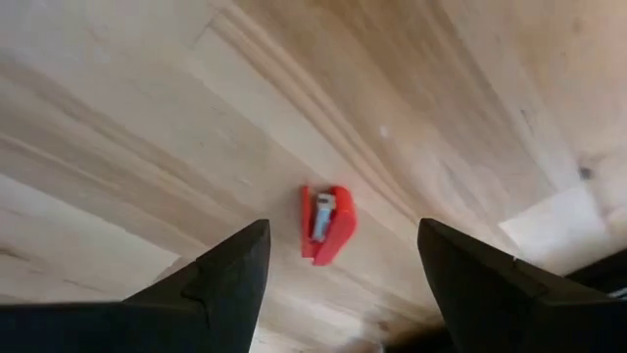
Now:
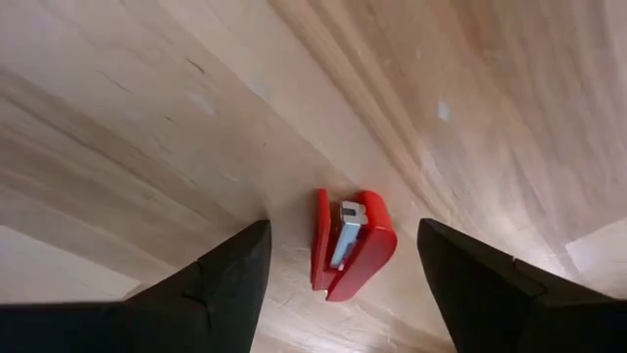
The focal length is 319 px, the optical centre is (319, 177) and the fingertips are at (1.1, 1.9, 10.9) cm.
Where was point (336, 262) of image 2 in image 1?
[316, 236]
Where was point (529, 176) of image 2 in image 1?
[458, 174]
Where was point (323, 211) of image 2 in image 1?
[306, 200]
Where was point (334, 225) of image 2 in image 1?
[314, 210]
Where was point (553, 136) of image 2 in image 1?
[468, 146]
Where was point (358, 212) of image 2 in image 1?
[329, 200]
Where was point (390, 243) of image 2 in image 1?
[352, 221]
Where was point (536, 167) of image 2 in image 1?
[462, 168]
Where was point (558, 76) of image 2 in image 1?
[462, 106]
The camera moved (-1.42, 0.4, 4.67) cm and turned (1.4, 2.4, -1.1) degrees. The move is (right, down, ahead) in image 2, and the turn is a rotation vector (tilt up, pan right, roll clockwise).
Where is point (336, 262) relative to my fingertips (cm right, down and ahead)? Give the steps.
Match in image 1: (316, 236)
Lens distortion: small
With the camera's turn undone = (316, 236) rotated by (-1.4, -2.4, 1.1) degrees = (301, 244)
Parallax in x = 301 - 336 = -35 px
Pixels from centre = 301 - 319 = -18 px
Depth = (focal length × move right - pixels from centre × move ahead) / parallax = (319 × (-1.42) - (-18) × 4.67) / (-35) = (-452.98 - (-84.06)) / (-35) = -368.92 / (-35) = 10.5 cm
Right of the camera = (x - centre x) × depth / focal length = (336 - 319) × 10.5 / 319 = 0.6 cm
Down from the camera = (y - centre y) × depth / focal length = (262 - 177) × 10.5 / 319 = 2.8 cm
From the fingertips = (right, down, depth) - fingertips = (0.6, 2.8, 10.5) - (1.1, 1.9, 10.9) = (-0.5, 0.9, -0.4) cm
If I closed now, would that point be between the fingertips? yes
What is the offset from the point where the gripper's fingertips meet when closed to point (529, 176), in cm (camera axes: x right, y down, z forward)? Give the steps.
Match in image 1: (458, 174)
Lens distortion: small
With the camera's turn undone = (458, 174) rotated by (-1.4, -2.4, 1.1) degrees = (442, 184)
Parallax in x = 442 - 529 = -87 px
Pixels from centre = 442 - 319 = 123 px
Depth = (focal length × move right - pixels from centre × move ahead) / parallax = (319 × (-1.42) - 123 × 4.67) / (-87) = (-452.98 - 574.41) / (-87) = -1027.39 / (-87) = 11.8 cm
Right of the camera = (x - centre x) × depth / focal length = (529 - 319) × 11.8 / 319 = 7.8 cm
Down from the camera = (y - centre y) × depth / focal length = (176 - 177) × 11.8 / 319 = 0.0 cm
From the fingertips = (right, down, depth) - fingertips = (7.8, 0.0, 11.8) - (1.1, 1.9, 10.9) = (6.7, -1.9, 0.9) cm
If I closed now, would that point be between the fingertips? no
